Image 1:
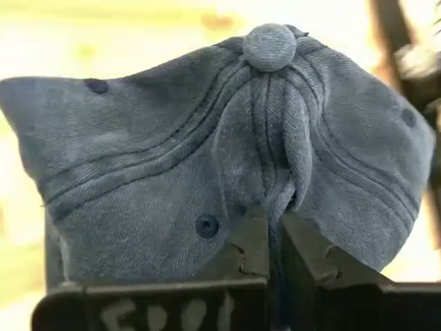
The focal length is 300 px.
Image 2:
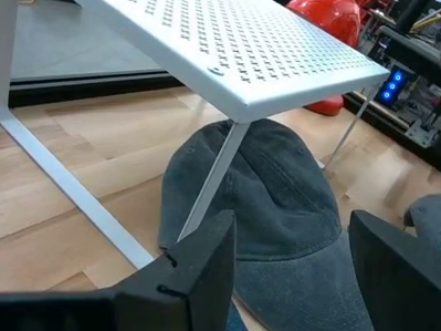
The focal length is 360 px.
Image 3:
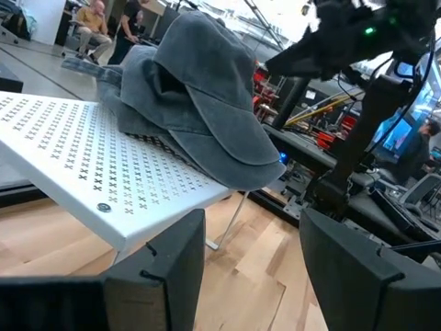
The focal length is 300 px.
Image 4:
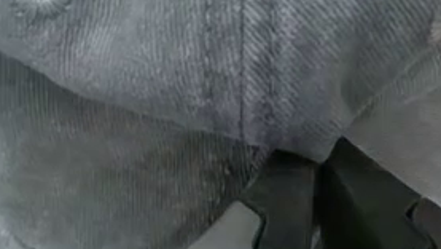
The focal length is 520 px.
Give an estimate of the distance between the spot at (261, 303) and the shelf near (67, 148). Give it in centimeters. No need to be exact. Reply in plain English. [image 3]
The distance is about 31cm.
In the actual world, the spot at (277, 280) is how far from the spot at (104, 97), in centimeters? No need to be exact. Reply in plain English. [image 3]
36cm or so.
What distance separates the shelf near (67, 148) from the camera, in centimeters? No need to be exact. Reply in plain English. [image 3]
It's roughly 24cm from the lens.
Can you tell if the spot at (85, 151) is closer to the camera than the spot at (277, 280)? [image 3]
yep
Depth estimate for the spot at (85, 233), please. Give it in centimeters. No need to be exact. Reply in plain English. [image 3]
38cm.
